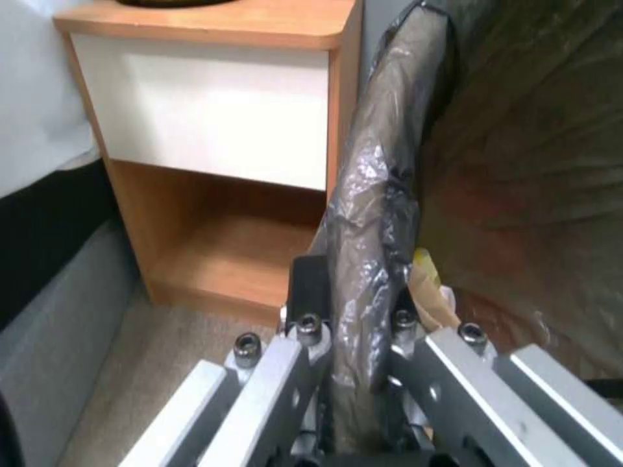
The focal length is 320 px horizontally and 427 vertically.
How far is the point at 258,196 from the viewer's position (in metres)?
0.804

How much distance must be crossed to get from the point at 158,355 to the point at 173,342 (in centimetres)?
3.1

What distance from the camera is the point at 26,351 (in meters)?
0.432

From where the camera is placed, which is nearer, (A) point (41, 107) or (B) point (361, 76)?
(A) point (41, 107)

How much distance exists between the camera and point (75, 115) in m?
0.456

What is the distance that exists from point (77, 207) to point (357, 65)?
50.9cm

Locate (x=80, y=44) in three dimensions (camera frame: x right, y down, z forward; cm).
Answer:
(-30.5, -19.4, 41.9)

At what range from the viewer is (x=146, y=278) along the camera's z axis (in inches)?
25.09

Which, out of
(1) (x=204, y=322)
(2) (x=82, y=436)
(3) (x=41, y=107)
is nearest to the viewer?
(3) (x=41, y=107)

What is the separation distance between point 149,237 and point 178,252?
6.8cm

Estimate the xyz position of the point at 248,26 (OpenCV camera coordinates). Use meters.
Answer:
(-0.068, -0.181, 0.361)

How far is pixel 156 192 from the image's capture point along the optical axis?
24.54 inches

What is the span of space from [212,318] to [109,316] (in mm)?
188

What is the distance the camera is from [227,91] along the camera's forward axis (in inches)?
15.99

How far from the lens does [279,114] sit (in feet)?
1.327

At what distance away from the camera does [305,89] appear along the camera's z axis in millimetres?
381

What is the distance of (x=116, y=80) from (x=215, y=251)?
0.315m

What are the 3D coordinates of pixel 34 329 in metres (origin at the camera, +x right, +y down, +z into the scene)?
(-0.385, 0.097, 0.440)

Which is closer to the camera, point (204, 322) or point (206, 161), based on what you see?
point (206, 161)

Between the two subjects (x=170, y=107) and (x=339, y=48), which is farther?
(x=170, y=107)

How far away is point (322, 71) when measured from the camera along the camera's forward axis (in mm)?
367

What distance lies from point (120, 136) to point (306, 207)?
0.414 meters

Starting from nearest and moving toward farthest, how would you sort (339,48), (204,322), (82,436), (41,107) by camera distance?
(339,48), (41,107), (82,436), (204,322)
